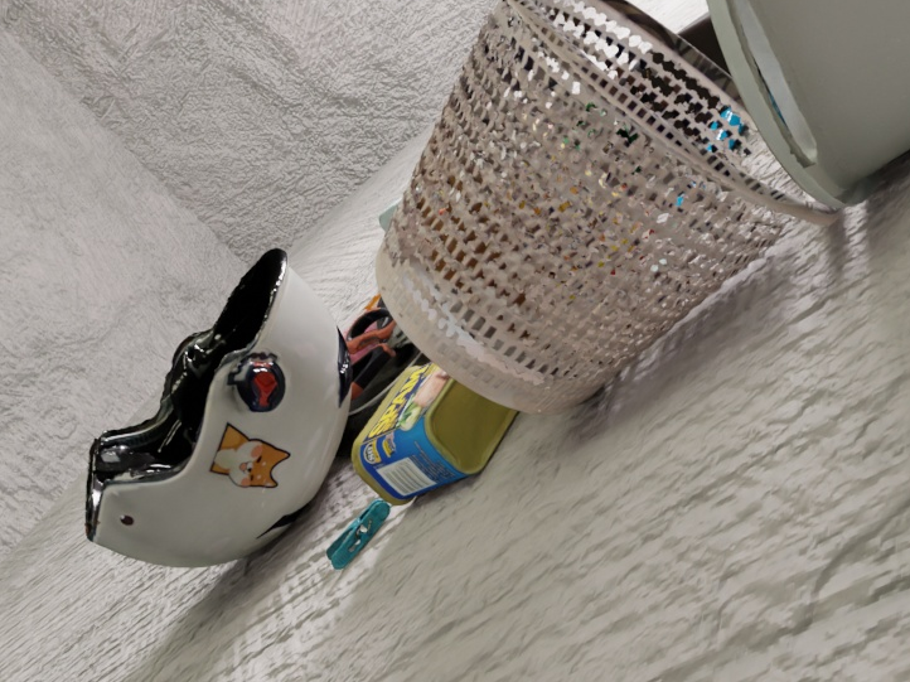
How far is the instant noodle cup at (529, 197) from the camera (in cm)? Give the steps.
Edge pixels: (409, 197), (681, 197)
Real span ≈ 18.7 cm
Span in the image = 681 - 409 = 272 px
Focal length ≈ 1160 px
Distance = focal length * real span / span in the image = 1160 * 18.7 / 272 = 79.8 cm
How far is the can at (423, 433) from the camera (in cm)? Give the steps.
Edge pixels: (462, 385), (387, 502)
Real span ≈ 9.1 cm
Span in the image = sqrt((462 - 387)^2 + (502 - 385)^2) = 139 px
Distance = focal length * real span / span in the image = 1160 * 9.1 / 139 = 75.9 cm
